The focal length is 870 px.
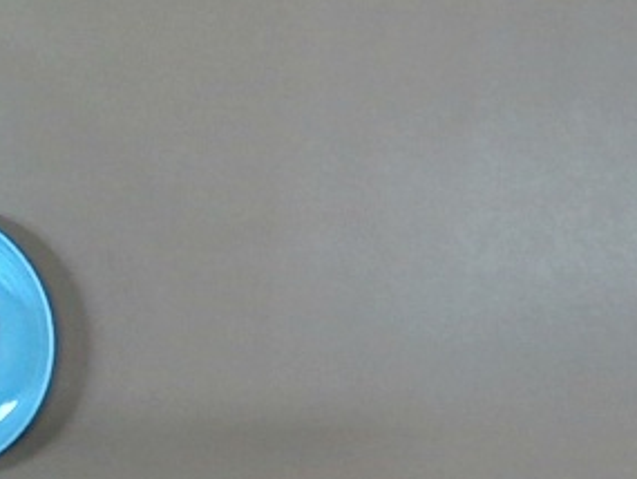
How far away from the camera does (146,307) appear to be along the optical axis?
653 mm

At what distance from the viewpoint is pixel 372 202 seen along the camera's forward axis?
639mm

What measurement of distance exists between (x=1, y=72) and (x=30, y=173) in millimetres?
75

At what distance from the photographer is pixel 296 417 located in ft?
2.080

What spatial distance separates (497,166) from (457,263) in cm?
7.5

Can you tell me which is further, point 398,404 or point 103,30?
point 103,30

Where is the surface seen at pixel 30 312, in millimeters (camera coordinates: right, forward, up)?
(-207, 650, -54)

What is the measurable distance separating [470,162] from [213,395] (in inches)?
10.00

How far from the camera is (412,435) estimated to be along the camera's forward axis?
0.623m

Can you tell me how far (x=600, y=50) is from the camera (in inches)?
24.68

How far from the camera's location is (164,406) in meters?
0.646

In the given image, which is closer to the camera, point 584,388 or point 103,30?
point 584,388

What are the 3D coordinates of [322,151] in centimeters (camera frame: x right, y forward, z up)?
(0.5, 64.5, 6.3)

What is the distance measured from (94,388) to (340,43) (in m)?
0.310

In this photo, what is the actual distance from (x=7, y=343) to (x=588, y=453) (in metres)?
0.434

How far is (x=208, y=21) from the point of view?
661mm

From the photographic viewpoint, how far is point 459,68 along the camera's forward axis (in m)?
0.638

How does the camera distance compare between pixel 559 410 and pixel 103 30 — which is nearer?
pixel 559 410

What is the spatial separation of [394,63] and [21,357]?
34.5 cm

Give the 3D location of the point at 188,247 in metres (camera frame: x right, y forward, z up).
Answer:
(-0.093, 0.652, -0.007)

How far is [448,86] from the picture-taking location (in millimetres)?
638
